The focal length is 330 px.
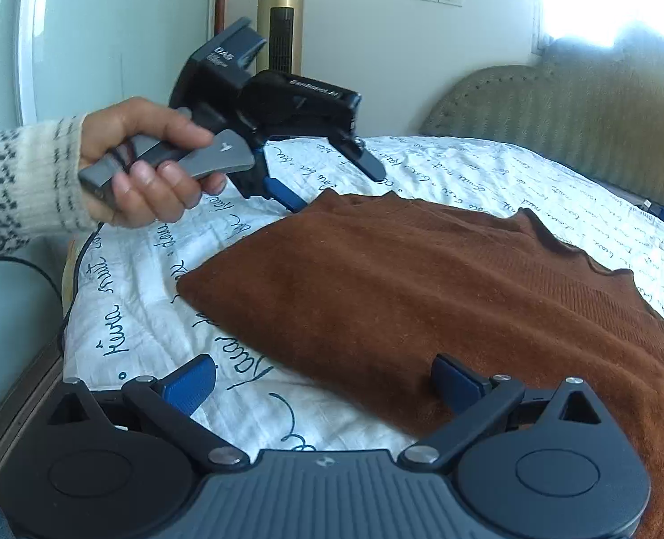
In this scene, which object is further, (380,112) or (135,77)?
(380,112)

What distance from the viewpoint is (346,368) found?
155 mm

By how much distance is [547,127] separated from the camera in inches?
36.17

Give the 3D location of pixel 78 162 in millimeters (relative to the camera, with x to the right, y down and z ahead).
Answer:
(-162, -70, 161)

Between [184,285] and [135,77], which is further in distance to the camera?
[135,77]

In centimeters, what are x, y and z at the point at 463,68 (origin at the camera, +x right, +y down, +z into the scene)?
(44.8, -68.4, 92.3)

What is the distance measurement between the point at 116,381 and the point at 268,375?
0.084m

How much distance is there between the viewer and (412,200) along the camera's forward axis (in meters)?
0.351

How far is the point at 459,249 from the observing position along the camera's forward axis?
26.9 cm

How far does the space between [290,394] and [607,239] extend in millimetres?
486

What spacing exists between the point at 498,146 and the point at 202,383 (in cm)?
76.0

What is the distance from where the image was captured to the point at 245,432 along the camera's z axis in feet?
0.433

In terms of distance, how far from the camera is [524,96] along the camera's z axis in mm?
885

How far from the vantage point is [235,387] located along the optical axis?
15.2 cm

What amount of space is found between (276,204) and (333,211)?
7.1 cm

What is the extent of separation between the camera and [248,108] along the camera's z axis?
0.726 ft

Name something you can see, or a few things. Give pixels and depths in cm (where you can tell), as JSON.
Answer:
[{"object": "olive green padded headboard", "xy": [553, 110], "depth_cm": 88.1}, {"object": "brown knitted garment", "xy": [419, 293], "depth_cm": 20.4}, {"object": "gold tower fan", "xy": [280, 25], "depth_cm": 74.5}, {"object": "black cable", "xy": [76, 281]}]

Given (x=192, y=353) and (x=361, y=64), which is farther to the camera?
(x=361, y=64)
